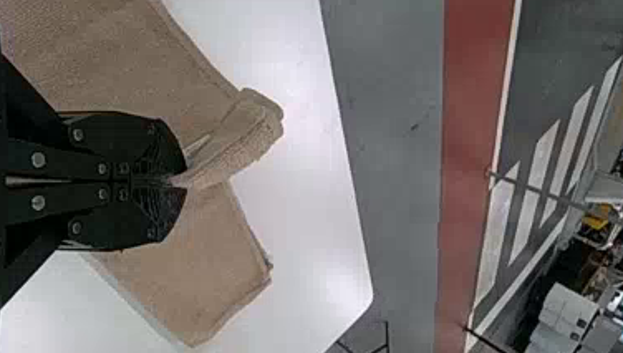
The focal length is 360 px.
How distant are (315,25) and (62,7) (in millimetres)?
273

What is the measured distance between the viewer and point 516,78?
295.3 cm

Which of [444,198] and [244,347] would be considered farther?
[444,198]

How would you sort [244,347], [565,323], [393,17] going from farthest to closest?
[565,323] > [393,17] > [244,347]

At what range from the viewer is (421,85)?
2.093 meters

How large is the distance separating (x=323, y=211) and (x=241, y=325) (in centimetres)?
23.0

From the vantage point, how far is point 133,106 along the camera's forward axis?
0.349 m

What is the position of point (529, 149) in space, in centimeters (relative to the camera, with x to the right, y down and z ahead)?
(231.8, -28.2, 382.7)

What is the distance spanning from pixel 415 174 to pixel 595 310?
6.579 metres

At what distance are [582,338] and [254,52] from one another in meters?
8.927

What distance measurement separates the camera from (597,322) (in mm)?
7263

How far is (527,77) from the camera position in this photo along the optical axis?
309.9cm

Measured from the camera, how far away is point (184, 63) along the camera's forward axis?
0.369m

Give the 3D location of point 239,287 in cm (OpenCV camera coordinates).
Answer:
(-10.4, 16.1, 51.5)

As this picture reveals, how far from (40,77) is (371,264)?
239.0cm

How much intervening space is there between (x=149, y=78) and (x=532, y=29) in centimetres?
326.6

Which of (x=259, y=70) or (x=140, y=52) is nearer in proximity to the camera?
(x=140, y=52)

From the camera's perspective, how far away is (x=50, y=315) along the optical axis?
0.375 meters

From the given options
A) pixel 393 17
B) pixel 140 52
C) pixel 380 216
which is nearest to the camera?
pixel 140 52

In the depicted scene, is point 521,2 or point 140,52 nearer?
point 140,52

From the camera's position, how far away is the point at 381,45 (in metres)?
1.742

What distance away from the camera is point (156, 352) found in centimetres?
48.3

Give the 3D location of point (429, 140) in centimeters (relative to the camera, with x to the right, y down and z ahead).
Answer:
(78.2, -24.0, 238.2)
